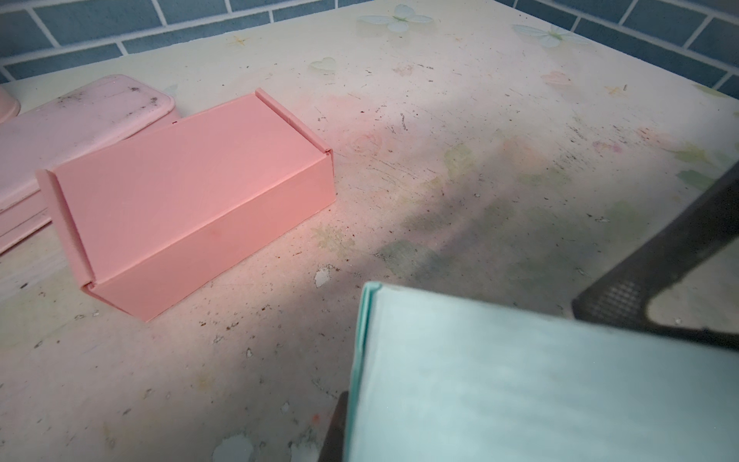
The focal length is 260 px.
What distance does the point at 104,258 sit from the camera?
0.134 meters

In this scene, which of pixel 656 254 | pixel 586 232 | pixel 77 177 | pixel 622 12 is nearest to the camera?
pixel 656 254

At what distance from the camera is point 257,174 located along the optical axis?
167 mm

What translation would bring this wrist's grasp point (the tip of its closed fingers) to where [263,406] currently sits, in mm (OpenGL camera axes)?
(-50, -25, -44)

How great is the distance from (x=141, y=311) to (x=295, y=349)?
9.1 cm

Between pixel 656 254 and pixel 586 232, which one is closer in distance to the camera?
pixel 656 254

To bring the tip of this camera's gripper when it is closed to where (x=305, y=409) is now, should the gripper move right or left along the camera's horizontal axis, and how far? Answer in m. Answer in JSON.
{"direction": "left", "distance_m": 0.028}

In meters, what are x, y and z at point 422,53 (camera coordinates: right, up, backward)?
(0.088, 0.260, -0.362)

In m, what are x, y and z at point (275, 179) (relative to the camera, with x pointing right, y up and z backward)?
(-0.054, 0.043, -0.166)

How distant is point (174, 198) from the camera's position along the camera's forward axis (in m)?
0.155

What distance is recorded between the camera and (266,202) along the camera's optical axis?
0.546 feet

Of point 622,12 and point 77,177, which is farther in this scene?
point 622,12

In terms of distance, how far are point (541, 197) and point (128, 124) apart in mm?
352

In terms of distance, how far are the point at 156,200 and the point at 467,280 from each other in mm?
203

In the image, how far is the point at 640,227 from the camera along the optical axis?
8.24 inches

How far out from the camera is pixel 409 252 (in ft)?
0.625

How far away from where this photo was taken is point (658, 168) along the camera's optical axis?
249 mm

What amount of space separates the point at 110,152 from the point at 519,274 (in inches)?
11.49

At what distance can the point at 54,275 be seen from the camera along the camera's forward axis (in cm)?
17.5

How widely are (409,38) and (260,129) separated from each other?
0.326m

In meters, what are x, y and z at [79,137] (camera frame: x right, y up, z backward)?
(-0.218, 0.085, -0.202)

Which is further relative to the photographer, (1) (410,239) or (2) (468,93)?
(2) (468,93)

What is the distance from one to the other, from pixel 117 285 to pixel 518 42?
21.30 inches

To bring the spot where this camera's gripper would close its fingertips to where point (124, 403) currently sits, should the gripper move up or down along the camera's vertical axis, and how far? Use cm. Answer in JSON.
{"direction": "down", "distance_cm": 2.4}

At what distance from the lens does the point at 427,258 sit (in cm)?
18.8

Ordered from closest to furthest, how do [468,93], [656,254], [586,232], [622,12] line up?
[656,254] → [586,232] → [468,93] → [622,12]

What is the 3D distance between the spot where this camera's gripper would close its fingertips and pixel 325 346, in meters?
0.064
